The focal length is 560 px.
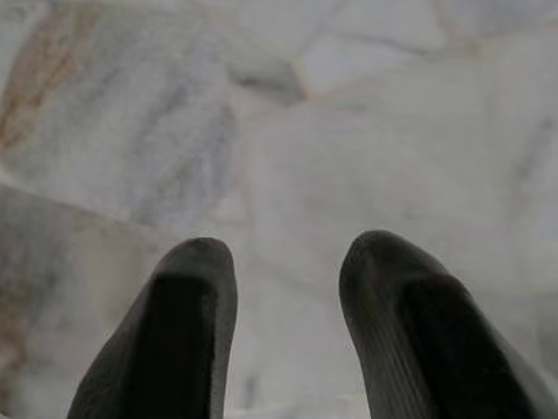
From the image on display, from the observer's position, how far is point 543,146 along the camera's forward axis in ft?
2.300

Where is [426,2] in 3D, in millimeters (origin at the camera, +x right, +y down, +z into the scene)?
(206, -291, 797)

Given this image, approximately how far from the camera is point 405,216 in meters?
0.721

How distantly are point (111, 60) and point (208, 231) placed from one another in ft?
1.046

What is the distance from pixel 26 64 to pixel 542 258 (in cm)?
81.1

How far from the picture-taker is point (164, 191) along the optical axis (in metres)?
0.801

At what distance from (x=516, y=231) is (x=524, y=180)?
6.4cm

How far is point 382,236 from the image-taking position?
0.327 ft

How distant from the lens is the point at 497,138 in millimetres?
717

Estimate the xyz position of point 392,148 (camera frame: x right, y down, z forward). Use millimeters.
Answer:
(149, -81, 747)

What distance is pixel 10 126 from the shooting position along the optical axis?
0.879 m

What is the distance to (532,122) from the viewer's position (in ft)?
2.339

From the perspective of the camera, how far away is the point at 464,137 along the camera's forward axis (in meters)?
0.728

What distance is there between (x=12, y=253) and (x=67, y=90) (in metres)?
0.268

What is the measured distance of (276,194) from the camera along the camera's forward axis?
2.501 feet

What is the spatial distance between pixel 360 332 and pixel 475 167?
2.195 feet

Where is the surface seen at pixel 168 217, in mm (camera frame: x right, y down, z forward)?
(-159, 12, 793)

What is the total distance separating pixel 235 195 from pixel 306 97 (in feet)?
0.557
